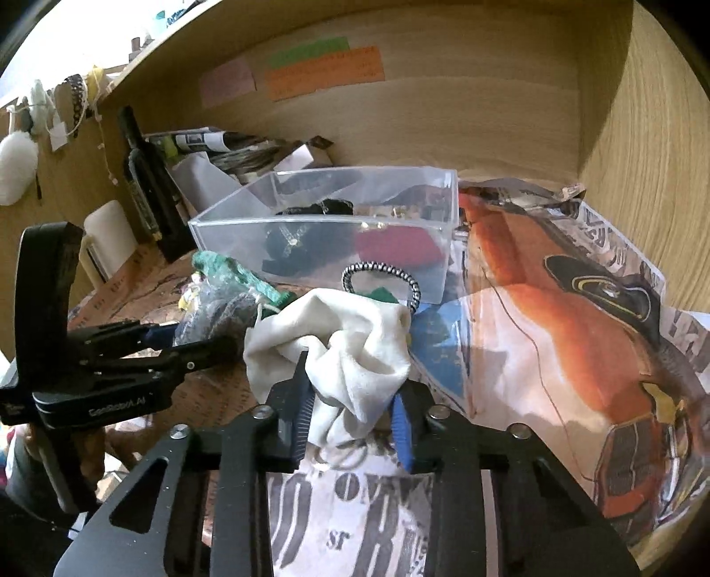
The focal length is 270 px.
Estimate the true distance between the point at (337, 203) and the white cloth at (351, 337).
216 millimetres.
please estimate depth for the dark bottle
322 millimetres.
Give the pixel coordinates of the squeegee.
No squeegee in this image.
